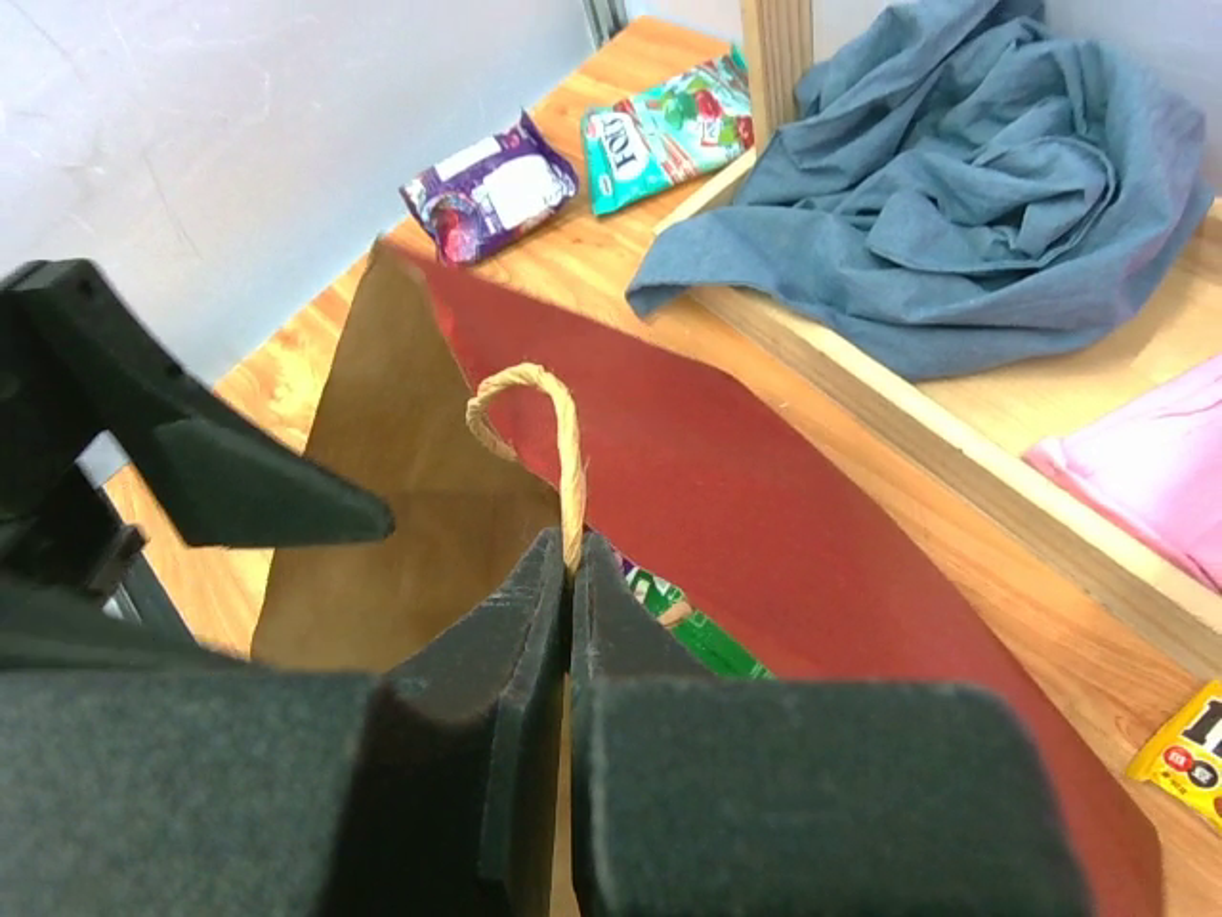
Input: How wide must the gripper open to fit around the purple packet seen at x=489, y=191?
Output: 13.3 centimeters.
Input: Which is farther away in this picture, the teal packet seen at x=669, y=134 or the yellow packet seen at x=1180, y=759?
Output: The teal packet.
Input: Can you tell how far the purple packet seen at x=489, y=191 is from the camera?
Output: 64.8 centimeters.
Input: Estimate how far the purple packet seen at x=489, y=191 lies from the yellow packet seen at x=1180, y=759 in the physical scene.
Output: 60.7 centimeters.
